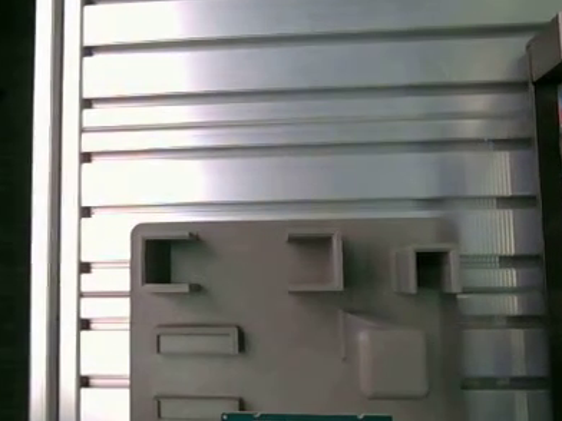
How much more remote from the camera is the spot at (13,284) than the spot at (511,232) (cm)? 88.6
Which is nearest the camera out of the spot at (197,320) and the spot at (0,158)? spot at (197,320)
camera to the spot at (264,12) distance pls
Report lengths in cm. 42.1
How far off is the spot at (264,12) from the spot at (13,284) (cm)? 111.3
